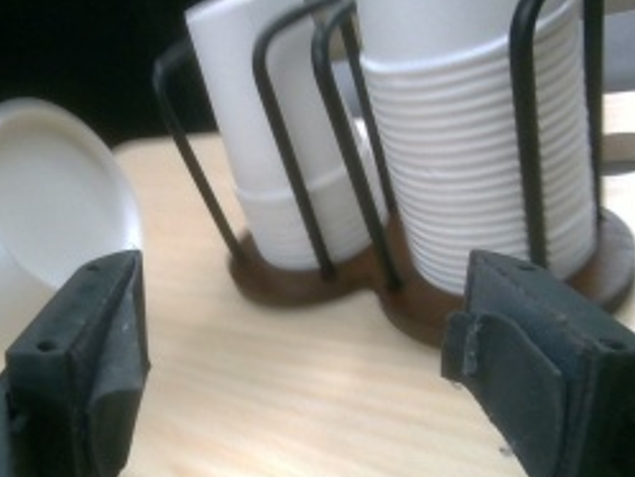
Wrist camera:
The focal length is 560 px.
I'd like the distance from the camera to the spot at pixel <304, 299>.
279 millimetres

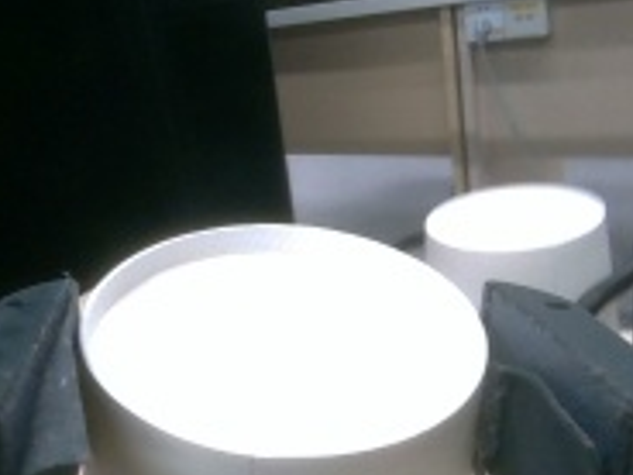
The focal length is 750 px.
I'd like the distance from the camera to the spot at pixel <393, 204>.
2387 millimetres

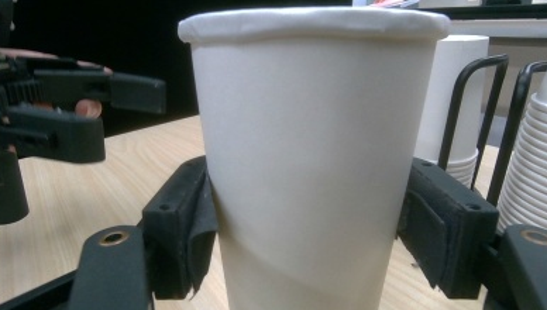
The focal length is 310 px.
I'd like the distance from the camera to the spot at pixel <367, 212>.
67 millimetres

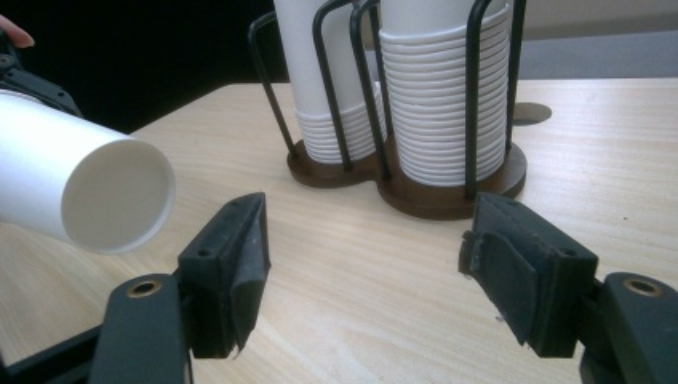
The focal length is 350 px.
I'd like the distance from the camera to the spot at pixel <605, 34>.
1207 millimetres

